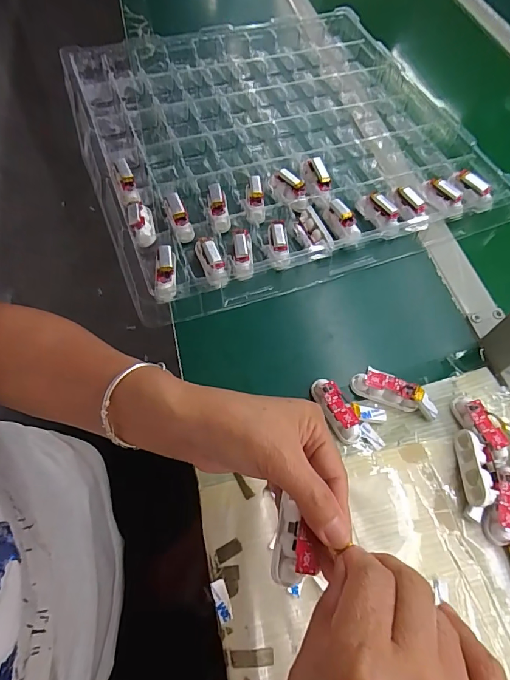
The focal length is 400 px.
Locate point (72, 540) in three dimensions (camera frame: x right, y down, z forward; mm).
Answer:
(-163, 179, 356)

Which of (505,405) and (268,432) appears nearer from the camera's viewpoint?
(268,432)

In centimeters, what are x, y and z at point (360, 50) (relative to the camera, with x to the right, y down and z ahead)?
(16.4, -45.3, 63.5)

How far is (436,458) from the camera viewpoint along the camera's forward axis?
352 mm

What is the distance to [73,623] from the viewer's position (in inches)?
12.71

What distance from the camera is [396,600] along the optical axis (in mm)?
171

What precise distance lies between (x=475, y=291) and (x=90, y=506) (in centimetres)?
46.5

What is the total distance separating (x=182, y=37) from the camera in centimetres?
59.8

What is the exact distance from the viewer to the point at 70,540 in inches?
13.93

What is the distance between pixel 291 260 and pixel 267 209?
7.8cm

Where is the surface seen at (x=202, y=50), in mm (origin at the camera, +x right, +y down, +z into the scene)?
(-81, -447, 626)

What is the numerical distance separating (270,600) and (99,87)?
0.644m

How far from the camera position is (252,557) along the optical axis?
304 millimetres

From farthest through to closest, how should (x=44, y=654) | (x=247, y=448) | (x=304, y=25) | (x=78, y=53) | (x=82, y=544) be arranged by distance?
(x=304, y=25), (x=78, y=53), (x=82, y=544), (x=44, y=654), (x=247, y=448)

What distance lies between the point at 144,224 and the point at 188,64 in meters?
0.350

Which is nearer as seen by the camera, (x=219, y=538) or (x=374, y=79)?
(x=219, y=538)

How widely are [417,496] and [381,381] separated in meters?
0.100

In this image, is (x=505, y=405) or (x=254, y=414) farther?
(x=505, y=405)

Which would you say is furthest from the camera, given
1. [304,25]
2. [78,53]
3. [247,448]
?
[304,25]

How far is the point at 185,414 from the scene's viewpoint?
9.56 inches

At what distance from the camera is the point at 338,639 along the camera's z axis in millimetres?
156

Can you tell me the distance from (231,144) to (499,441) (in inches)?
18.41

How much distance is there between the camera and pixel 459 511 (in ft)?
1.089
